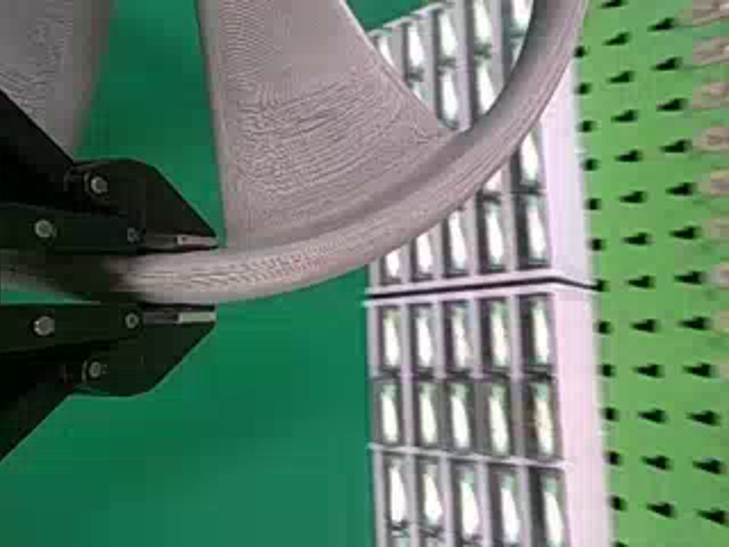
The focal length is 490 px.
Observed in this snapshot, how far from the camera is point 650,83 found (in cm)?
54.4

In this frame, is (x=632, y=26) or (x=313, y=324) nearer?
(x=313, y=324)

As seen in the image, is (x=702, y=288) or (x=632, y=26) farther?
(x=632, y=26)

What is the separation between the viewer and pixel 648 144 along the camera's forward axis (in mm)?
540

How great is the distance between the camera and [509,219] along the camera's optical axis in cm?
47.8

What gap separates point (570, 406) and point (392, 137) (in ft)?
1.262

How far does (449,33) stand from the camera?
54.0 cm

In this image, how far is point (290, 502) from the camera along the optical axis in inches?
18.36

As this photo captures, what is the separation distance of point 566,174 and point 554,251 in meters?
0.116

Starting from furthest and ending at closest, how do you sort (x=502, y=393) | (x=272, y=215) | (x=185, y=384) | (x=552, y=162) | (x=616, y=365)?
(x=616, y=365), (x=552, y=162), (x=502, y=393), (x=185, y=384), (x=272, y=215)

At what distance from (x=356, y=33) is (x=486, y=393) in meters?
0.382

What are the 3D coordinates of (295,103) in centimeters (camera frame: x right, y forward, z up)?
(-2.0, 15.1, 5.1)

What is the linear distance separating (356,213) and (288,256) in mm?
29

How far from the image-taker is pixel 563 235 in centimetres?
48.6

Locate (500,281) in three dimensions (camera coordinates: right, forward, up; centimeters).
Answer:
(13.6, 48.2, -0.8)

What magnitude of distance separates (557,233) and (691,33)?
0.301 metres

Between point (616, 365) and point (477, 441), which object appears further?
point (616, 365)

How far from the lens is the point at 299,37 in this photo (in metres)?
0.148

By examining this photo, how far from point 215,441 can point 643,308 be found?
46.4 cm

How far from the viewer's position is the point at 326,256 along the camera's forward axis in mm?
135

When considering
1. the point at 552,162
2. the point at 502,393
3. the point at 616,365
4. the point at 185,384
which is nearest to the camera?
the point at 185,384

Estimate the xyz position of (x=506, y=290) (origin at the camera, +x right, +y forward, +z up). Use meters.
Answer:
(0.140, 0.471, -0.017)

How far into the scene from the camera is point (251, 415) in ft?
1.499
